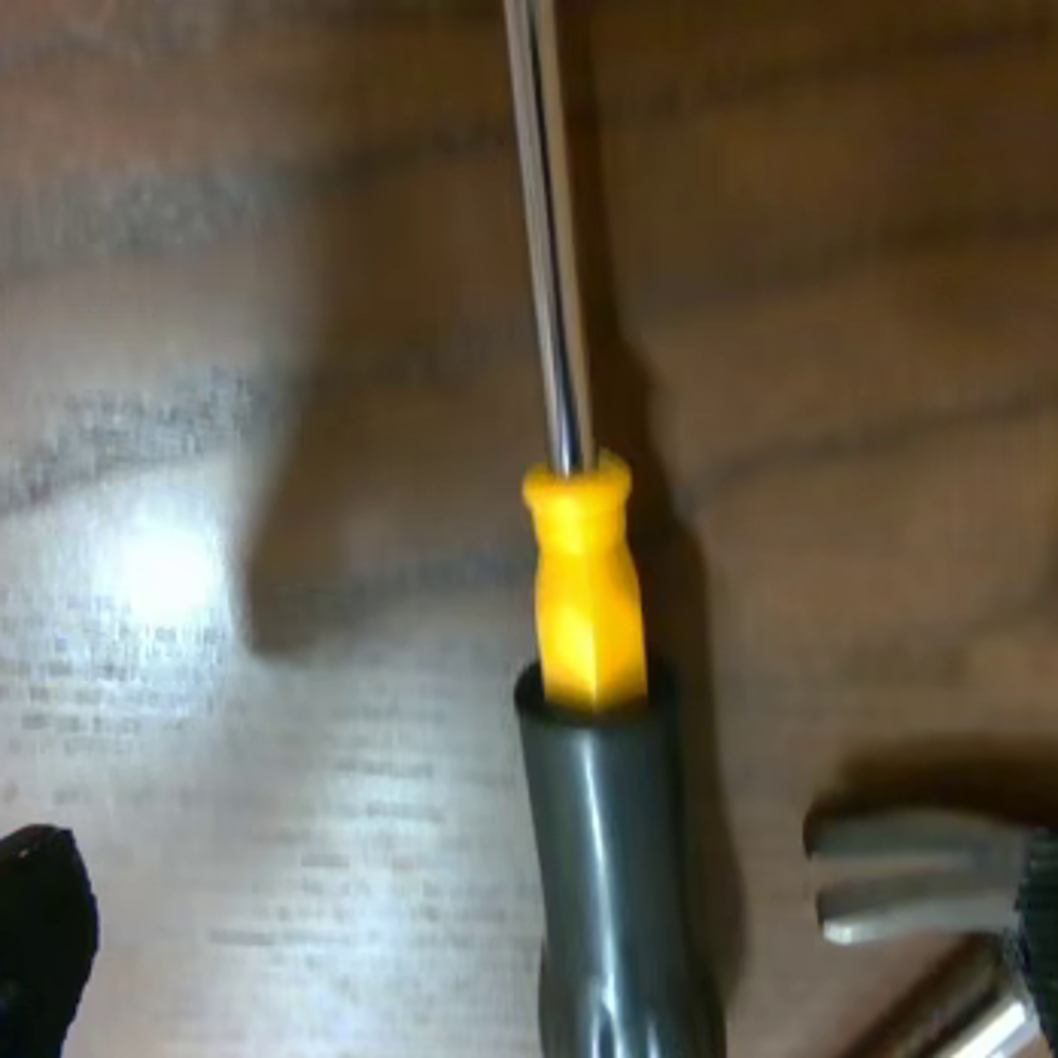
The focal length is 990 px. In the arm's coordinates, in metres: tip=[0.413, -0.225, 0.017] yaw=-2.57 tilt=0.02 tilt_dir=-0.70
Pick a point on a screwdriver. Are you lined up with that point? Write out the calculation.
Screwdriver: pixel (627, 1004)
Going straight down, the gripper lands at: (535, 818)
Error right in the image ≈ 0.011 m
Error up in the image ≈ -0.025 m
Image right, in the arm's axes = (cos(yaw), sin(yaw)) = (cos(-2.57), sin(-2.57)) = (-0.841, -0.541)
Image up, in the arm's axes = (-sin(yaw), cos(yaw)) = (0.541, -0.841)
Move = error right · image right + error up · image up = 0.011 · (-0.841, -0.541) + (-0.025) · (0.541, -0.841) = (-0.023, 0.015) m
Target = tip + move = (0.413, -0.225) + (-0.023, 0.015) = (0.390, -0.210) m
Length of the move = √((-0.023)² + 0.015²) = 0.027 m
Lined up (within 0.02 m)? 0.027 ≥ 0.02, so no
